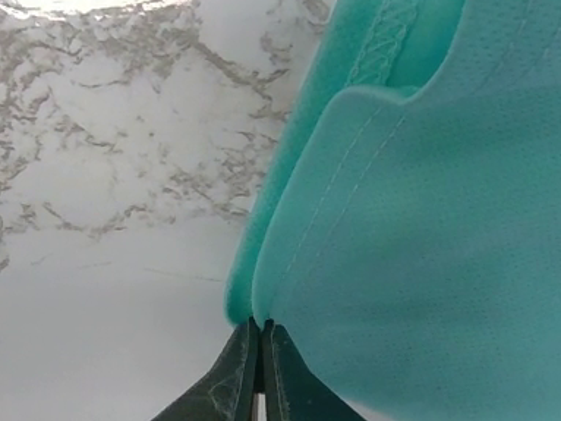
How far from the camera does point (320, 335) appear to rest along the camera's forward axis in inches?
6.02

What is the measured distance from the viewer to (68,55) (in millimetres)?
120

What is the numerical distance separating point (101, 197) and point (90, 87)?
2.6cm

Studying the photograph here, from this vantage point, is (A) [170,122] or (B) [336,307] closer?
(A) [170,122]

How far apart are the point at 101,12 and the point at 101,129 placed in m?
0.025

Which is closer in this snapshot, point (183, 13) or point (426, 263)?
point (183, 13)

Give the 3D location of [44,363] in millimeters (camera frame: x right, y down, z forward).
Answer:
(-68, 44, 161)

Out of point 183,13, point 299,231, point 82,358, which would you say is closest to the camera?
point 183,13

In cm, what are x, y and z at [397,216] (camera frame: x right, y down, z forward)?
(2.7, 0.2, 13.4)

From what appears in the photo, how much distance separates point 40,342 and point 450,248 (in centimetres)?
11.4

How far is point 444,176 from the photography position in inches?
5.08

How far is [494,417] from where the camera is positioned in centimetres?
16.7

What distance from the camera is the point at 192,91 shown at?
124 mm

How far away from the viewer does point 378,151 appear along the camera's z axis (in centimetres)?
12.6

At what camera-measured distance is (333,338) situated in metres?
0.153

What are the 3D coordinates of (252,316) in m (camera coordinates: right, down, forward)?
(-0.007, 0.028, 0.150)

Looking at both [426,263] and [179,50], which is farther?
[426,263]

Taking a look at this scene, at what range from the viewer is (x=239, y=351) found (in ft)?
0.399

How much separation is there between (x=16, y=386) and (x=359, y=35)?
0.450 feet

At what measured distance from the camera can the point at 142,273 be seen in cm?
14.6

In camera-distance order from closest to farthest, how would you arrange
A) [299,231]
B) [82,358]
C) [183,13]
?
[183,13]
[299,231]
[82,358]

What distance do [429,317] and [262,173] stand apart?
0.059 metres

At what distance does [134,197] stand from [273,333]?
46 mm
